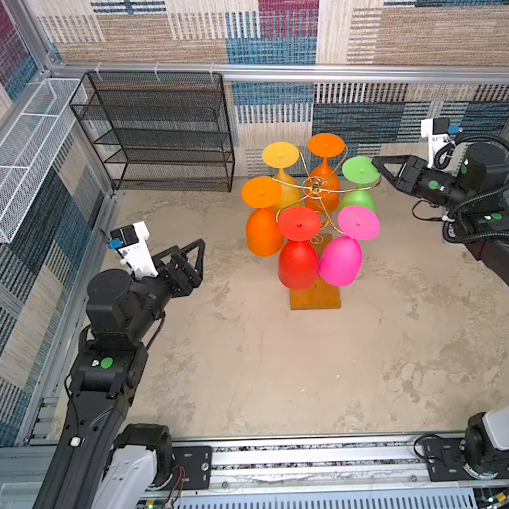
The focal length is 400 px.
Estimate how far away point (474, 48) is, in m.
0.960
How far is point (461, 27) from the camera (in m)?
0.916
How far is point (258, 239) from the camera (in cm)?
80.4
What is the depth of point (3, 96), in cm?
81.3
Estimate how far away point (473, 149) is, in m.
0.627
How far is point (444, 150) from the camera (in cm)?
69.6
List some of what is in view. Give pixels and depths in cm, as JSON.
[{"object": "pink plastic wine glass", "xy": [340, 266], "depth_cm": 78.4}, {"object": "red plastic wine glass", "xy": [298, 264], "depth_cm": 75.8}, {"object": "black mesh shelf unit", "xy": [149, 131], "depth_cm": 112.6}, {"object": "yellow plastic wine glass", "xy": [281, 155], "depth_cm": 80.6}, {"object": "gold wire glass rack", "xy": [316, 297], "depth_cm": 96.1}, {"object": "aluminium base rail", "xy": [362, 480], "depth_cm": 74.1}]
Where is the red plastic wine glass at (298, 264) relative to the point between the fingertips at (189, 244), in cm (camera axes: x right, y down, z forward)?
20.1, 3.9, 3.2
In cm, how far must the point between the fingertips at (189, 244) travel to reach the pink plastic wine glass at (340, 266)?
29.4
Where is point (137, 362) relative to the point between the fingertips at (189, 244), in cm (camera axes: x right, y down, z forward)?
-2.7, 14.8, -18.4
